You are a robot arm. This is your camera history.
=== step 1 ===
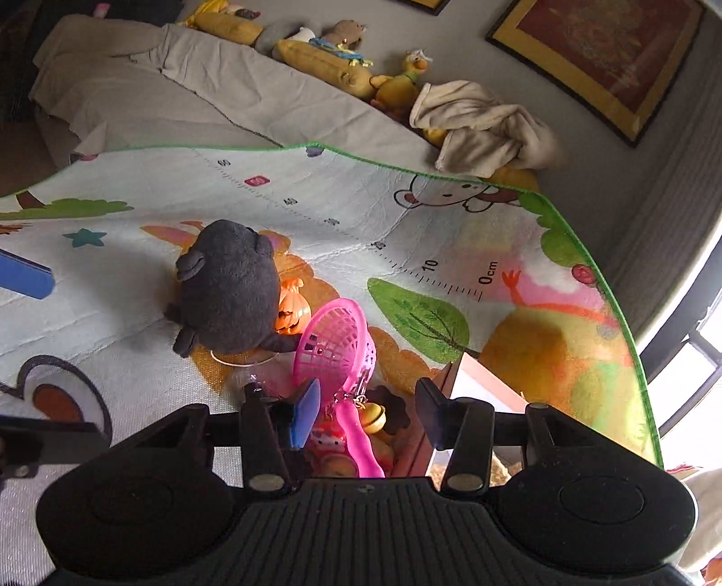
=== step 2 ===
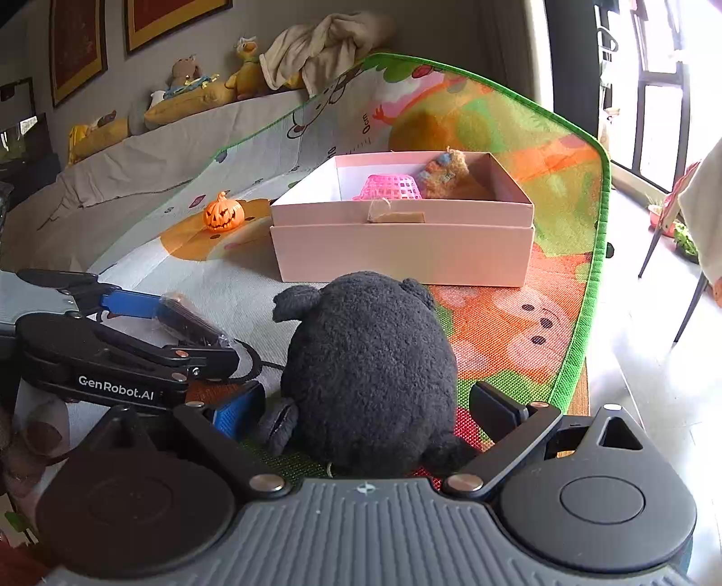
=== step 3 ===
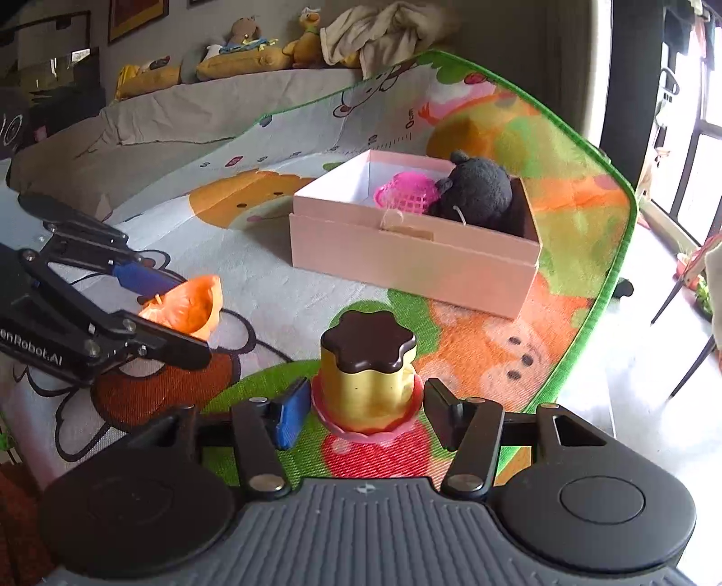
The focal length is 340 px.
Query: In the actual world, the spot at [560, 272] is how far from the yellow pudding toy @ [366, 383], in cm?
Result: 27.7
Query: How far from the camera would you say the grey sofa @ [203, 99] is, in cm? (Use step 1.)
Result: 101.0
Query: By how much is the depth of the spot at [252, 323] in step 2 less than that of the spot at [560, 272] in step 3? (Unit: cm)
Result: 6.3
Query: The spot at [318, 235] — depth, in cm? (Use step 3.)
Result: 26.6
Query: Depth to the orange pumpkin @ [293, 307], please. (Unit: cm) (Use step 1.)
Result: 26.2
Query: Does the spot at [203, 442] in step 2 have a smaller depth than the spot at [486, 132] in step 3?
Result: yes
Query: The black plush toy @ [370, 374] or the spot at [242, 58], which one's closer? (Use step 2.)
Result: black plush toy @ [370, 374]
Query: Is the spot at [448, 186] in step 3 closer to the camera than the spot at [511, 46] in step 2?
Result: yes
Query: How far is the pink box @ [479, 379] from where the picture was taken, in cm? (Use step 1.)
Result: 27.9
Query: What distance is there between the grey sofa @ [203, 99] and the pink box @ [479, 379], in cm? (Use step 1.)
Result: 133.5
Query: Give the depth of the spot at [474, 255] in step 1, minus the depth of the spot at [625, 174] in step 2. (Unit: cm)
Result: -170.0
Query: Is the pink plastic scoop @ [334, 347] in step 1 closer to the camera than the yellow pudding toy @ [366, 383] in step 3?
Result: no
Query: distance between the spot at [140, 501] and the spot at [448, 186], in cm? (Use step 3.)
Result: 31.2
